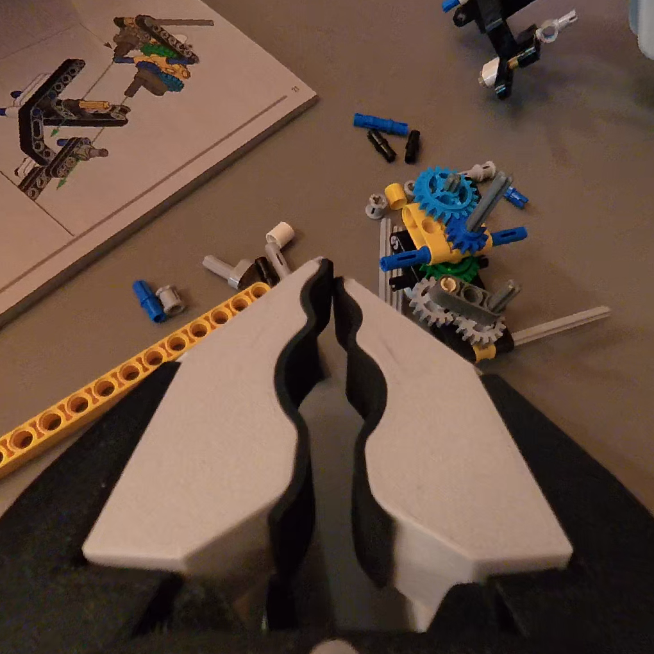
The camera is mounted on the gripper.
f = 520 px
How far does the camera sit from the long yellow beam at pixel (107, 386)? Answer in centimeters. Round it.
About 16 centimeters.
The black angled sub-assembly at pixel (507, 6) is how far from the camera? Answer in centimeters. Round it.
23 centimeters from the camera.
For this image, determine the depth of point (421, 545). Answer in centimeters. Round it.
7 centimeters.
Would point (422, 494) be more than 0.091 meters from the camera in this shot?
nope
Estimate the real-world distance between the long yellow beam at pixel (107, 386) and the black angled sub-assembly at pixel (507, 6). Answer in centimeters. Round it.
Just about 23 centimeters.
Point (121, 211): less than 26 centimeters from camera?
yep
